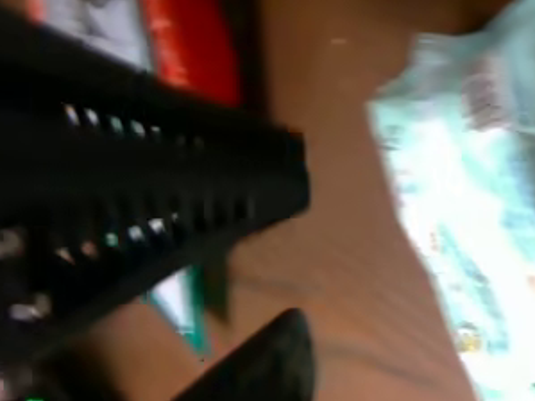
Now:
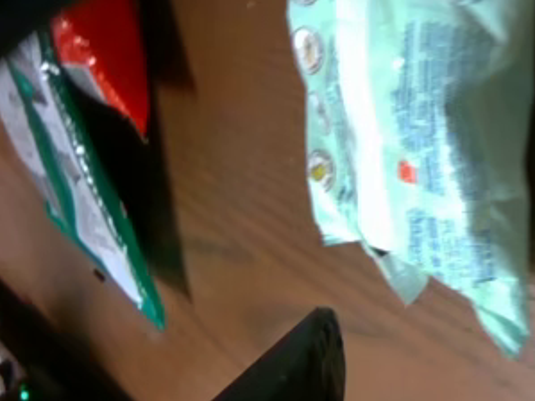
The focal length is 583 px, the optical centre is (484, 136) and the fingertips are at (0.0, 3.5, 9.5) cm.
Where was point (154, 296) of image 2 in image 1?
[199, 326]
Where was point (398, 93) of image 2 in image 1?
[507, 222]
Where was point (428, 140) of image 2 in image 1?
out of view
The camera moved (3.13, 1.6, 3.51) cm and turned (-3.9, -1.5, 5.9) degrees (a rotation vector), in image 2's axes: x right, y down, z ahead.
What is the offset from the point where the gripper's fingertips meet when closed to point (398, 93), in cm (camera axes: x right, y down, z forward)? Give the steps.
Match in image 1: (507, 222)
Lens distortion: small
Without the rotation = (507, 222) rotated by (3.9, 1.5, -5.9) degrees = (529, 178)
Shift in x = 529 - 398 = 131 px
Pixels from centre = 529 - 484 = 45 px
Depth = (focal length · move right - pixels from centre · move ahead) / shift = (583 · 3.13 - 45 · 3.51) / 131 = (1824.79 - 157.95) / 131 = 1666.84 / 131 = 12.7 cm
Right of the camera = (x - centre x) · depth / focal length = (398 - 484) · 12.7 / 583 = -1.9 cm
Down from the camera = (y - centre y) · depth / focal length = (93 - 136) · 12.7 / 583 = -0.9 cm
Offset = (right, down, depth) - fingertips = (-1.9, -0.9, 12.7) - (0.0, 3.5, 9.5) = (-1.9, -4.4, 3.2) cm
If I closed now, would that point be between the fingertips? no
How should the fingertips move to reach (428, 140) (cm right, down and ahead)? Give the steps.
Match in image 1: out of view, so can't triangulate
Depth by eye ≈ 13.1 cm
Right of the camera = (x - centre x) · depth / focal length = (428 - 484) · 13.1 / 583 = -1.3 cm
Down from the camera = (y - centre y) · depth / focal length = (140 - 136) · 13.1 / 583 = 0.1 cm
Offset = (right, down, depth) - fingertips = (-1.3, 0.1, 13.1) - (0.0, 3.5, 9.5) = (-1.3, -3.4, 3.6) cm
If I closed now, would that point be between the fingertips? no
